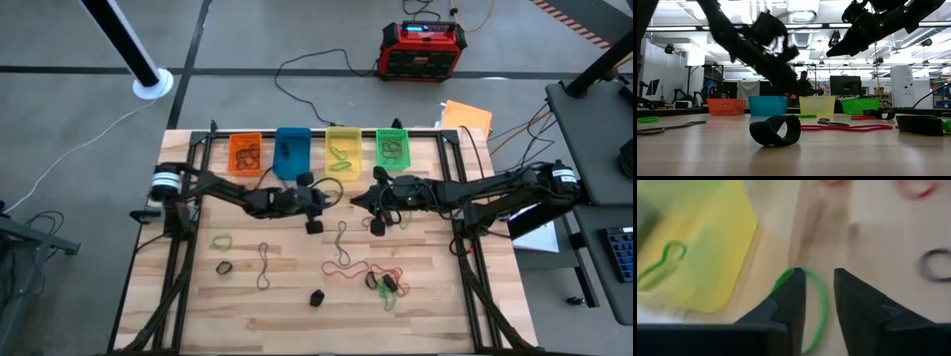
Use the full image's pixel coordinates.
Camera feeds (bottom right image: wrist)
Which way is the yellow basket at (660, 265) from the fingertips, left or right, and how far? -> 170 mm to the left
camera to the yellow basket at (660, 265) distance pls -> 251 mm
